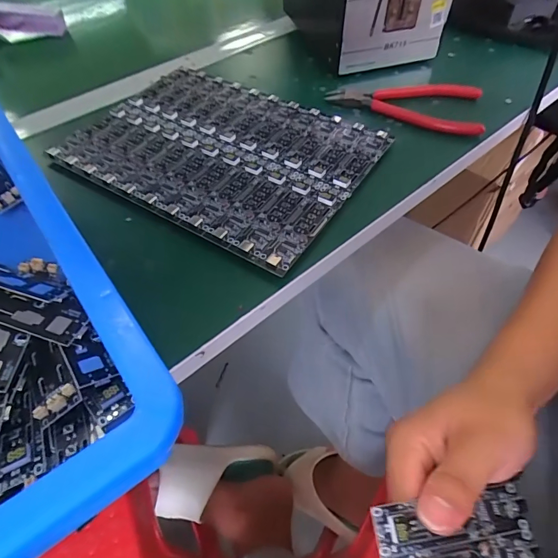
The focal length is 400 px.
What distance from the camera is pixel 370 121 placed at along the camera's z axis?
40.0 cm

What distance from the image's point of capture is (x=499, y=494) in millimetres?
236

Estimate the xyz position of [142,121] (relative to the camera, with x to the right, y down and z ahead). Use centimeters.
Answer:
(-13.1, -15.1, 38.7)

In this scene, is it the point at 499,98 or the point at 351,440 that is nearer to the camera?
the point at 499,98

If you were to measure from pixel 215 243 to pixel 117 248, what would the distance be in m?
0.08

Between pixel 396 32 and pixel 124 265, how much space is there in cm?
36.2

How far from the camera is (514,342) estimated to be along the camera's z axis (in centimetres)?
29.5

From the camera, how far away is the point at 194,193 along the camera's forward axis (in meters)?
0.32

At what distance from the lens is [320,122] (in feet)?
1.25

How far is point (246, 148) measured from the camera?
1.173 ft

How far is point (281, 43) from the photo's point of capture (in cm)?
49.6

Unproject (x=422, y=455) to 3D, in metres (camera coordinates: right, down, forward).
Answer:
(0.088, 0.108, 0.246)

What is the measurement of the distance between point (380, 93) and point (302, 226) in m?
0.20

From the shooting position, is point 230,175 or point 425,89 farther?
point 425,89

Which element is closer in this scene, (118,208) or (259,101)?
(118,208)

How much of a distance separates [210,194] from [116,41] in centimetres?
93.7

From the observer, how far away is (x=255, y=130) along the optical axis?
14.78 inches

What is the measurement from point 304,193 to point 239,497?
20.89 inches

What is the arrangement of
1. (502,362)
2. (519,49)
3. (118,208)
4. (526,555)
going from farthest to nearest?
(519,49), (118,208), (502,362), (526,555)

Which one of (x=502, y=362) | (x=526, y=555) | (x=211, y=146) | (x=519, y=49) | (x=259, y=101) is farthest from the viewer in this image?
(x=519, y=49)

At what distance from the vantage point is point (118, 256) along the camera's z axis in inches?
11.63

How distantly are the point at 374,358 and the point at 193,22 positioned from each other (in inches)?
39.46

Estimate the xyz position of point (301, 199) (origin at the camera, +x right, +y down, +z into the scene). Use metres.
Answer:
(0.018, -0.063, 0.318)
